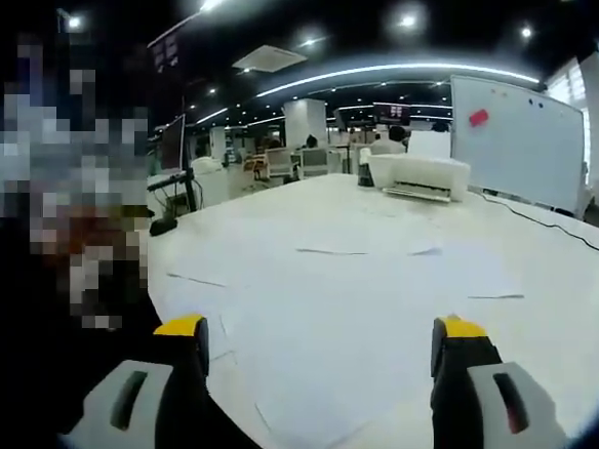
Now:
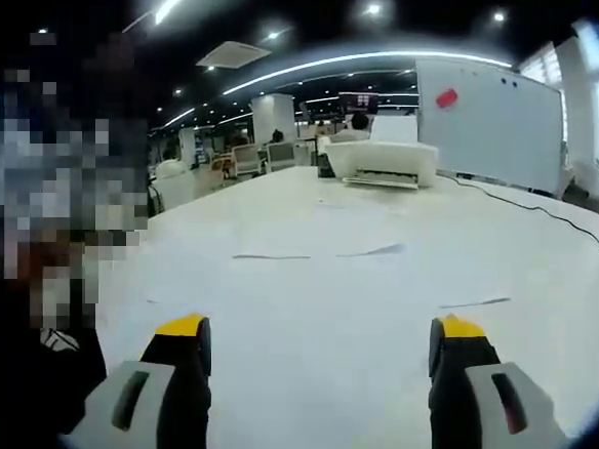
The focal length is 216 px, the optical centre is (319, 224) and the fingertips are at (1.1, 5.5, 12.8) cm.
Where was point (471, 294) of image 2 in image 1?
[492, 290]
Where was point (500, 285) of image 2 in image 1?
[517, 287]
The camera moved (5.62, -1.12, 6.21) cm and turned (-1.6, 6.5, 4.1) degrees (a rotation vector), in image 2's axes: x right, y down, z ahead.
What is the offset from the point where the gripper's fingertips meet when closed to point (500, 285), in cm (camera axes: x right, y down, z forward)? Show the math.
In image 1: (517, 287)
Lens distortion: too large to triangulate
Depth ≈ 21.7 cm
Right of the camera ≈ 25.5 cm
Down from the camera ≈ 8.7 cm
Offset = (right, down, depth) − fingertips = (25.5, 8.7, 21.7) − (1.1, 5.5, 12.8) = (24.4, 3.2, 8.9) cm
Between the fingers? no
